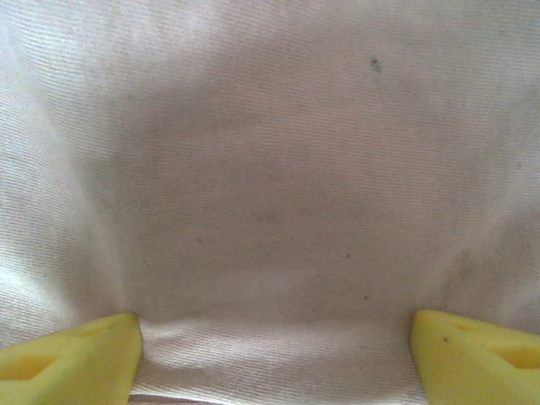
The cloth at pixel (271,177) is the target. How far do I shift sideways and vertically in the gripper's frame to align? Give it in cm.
left: 0.1 cm, then up: 4.1 cm

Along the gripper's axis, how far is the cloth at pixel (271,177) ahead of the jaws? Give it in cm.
1.1 cm

